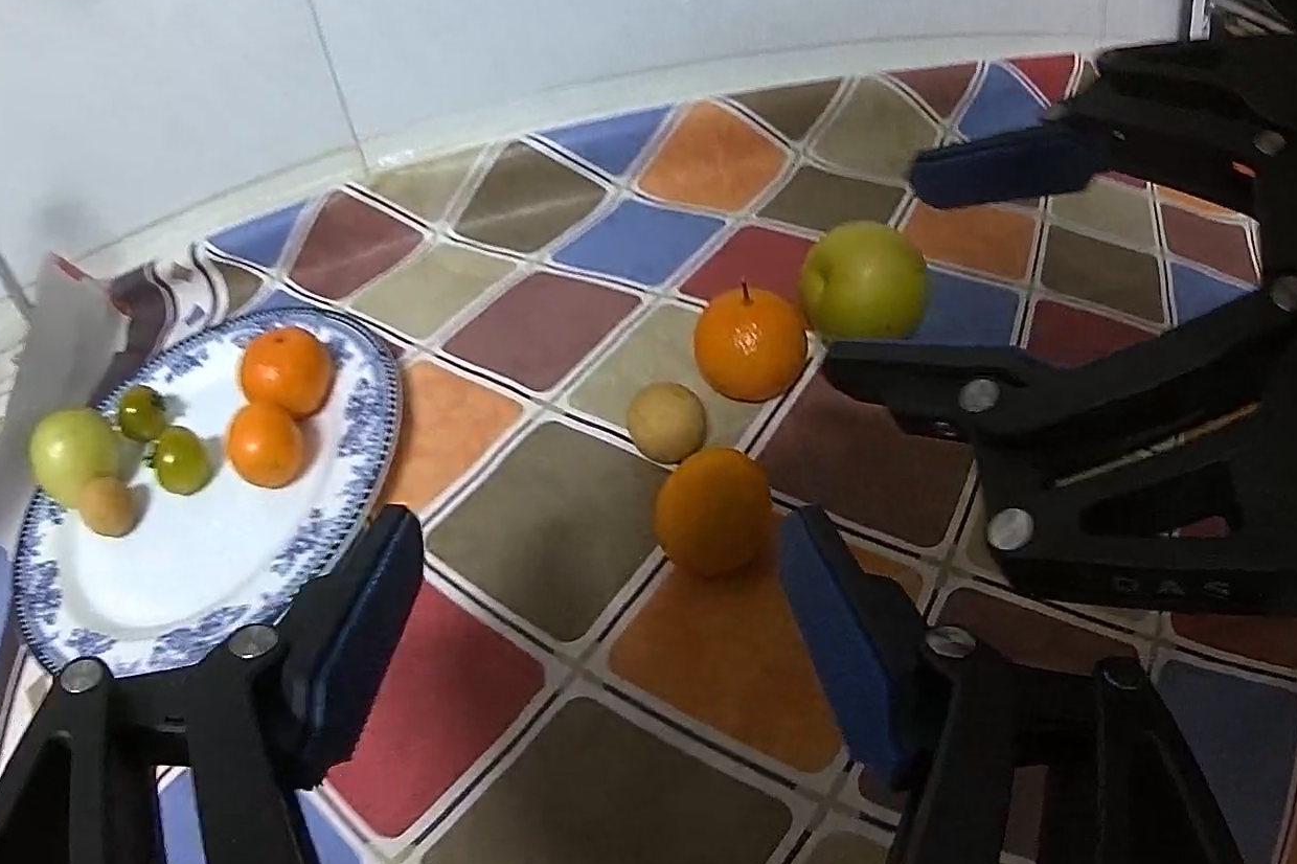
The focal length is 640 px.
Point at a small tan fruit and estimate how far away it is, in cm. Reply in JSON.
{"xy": [662, 419], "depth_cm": 20.4}
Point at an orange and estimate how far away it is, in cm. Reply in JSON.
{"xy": [714, 518], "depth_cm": 16.7}
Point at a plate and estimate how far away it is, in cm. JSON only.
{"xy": [215, 561], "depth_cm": 20.4}
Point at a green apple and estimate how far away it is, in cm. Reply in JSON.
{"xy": [866, 273], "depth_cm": 21.3}
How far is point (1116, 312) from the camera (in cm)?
22.3
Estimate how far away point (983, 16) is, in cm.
36.1
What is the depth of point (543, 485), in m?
0.215
